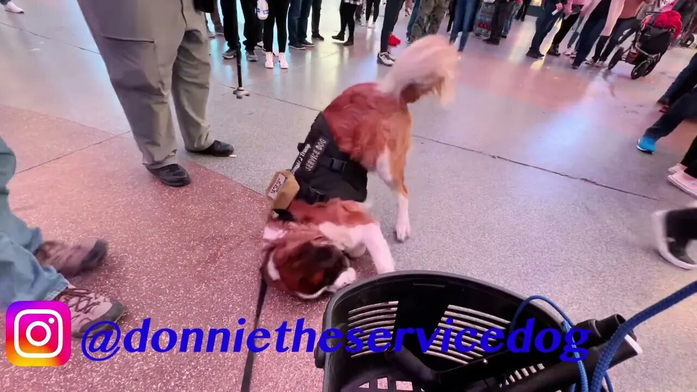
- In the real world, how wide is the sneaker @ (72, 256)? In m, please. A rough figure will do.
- 0.10 m.
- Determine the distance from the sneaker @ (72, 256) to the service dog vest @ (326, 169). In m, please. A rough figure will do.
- 0.85 m.
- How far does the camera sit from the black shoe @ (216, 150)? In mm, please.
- 2076 mm.
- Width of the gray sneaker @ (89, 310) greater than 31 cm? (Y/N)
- N.
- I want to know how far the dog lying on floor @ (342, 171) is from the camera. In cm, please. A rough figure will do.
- 139 cm.
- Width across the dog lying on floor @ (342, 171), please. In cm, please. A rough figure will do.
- 41 cm.
